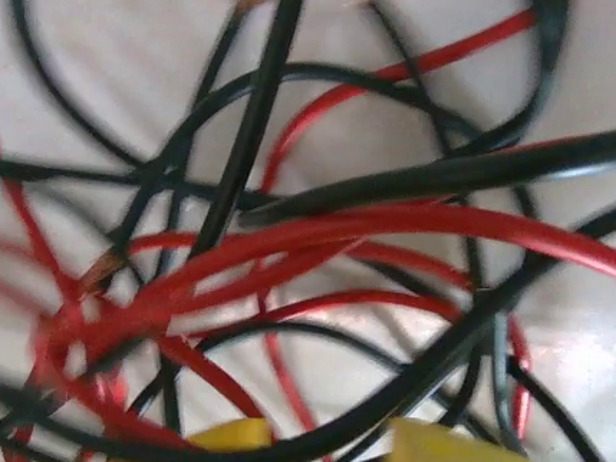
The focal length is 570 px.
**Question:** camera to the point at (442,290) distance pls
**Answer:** approx. 11.8 centimetres

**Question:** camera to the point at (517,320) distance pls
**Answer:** approx. 11.7 centimetres

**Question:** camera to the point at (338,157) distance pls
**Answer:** approx. 11.6 centimetres

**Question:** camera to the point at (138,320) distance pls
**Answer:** approx. 8.4 centimetres

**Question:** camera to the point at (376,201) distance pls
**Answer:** approx. 7.2 centimetres

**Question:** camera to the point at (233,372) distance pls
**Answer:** approx. 14.1 centimetres

